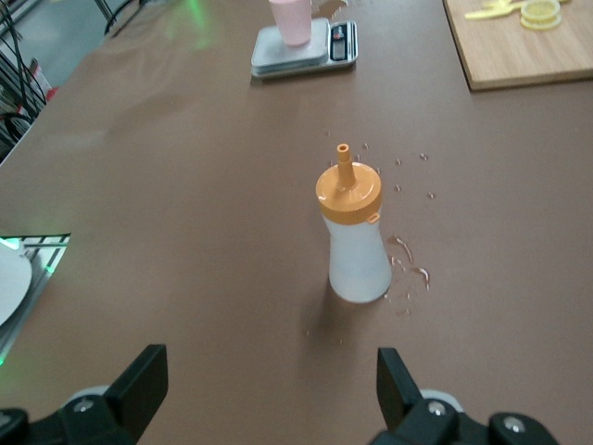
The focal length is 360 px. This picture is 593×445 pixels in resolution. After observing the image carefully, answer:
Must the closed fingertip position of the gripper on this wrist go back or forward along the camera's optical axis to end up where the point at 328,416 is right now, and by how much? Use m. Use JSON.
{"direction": "forward", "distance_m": 0.174}

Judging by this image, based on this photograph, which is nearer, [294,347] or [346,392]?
[346,392]

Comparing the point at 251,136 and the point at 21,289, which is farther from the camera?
the point at 251,136

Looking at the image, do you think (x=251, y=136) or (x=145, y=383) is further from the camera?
(x=251, y=136)

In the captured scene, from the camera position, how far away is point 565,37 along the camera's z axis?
565 mm

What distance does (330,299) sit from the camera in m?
0.406

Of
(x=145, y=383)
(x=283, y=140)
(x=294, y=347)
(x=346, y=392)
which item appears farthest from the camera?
(x=283, y=140)

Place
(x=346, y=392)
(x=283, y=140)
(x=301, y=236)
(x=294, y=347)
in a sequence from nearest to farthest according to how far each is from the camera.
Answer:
(x=346, y=392), (x=294, y=347), (x=301, y=236), (x=283, y=140)

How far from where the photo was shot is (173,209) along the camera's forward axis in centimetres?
53.9

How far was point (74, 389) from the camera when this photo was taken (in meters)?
0.404

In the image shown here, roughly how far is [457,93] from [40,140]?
80.4 cm

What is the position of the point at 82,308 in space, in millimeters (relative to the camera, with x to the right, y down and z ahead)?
(-284, 111, 468)

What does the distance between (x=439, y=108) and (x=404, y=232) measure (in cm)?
23.7

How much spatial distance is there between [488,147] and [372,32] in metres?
0.380

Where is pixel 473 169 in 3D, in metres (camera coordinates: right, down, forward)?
(0.232, -0.073, 0.472)

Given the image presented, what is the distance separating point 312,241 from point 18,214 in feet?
1.714

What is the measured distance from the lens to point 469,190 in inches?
17.88

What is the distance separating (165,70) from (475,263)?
74.8 centimetres

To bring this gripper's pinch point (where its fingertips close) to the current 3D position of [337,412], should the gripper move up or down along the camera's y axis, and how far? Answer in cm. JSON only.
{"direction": "down", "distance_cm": 11.9}

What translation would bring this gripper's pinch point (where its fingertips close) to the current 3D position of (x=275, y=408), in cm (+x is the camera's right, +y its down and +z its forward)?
(-1.2, 12.2, 18.7)

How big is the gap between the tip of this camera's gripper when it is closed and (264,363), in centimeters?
23.4

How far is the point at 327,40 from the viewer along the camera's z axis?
67.6 cm

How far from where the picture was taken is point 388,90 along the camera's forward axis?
603mm

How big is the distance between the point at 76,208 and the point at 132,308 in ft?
0.803

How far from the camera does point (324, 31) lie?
27.20 inches

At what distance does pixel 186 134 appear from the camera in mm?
643

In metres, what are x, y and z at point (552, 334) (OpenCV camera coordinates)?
(0.243, 0.105, 0.340)
